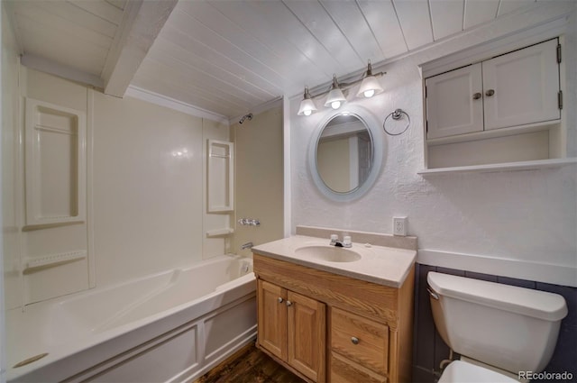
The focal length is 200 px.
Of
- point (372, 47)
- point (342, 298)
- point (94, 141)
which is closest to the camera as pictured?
point (342, 298)

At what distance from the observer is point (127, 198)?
1.78 meters

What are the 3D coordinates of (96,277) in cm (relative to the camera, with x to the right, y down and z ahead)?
(-155, 69, 161)

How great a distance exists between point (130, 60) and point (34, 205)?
3.81 ft

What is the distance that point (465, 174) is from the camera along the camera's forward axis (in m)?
1.16

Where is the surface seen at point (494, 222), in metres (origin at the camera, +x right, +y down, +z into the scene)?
(1.14, 0.17, 1.10)

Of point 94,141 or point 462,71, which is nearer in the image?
point 462,71

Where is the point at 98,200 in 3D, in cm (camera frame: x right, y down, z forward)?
(-156, 7, 163)

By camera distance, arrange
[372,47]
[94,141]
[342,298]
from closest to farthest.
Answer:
1. [342,298]
2. [372,47]
3. [94,141]

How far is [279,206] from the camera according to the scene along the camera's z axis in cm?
203

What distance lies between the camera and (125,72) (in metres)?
1.38

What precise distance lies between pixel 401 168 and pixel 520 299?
843mm

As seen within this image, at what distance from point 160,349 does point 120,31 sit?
1.88 m

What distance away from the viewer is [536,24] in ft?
3.09

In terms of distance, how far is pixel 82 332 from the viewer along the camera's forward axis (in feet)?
4.64

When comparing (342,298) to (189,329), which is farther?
(189,329)

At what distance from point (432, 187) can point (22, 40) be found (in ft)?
8.80

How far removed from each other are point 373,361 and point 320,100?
1802 millimetres

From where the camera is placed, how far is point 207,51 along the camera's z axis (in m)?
1.32

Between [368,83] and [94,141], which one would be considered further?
[94,141]

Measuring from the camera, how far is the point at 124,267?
1748 mm

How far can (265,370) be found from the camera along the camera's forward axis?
141 cm

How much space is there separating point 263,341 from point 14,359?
126 centimetres
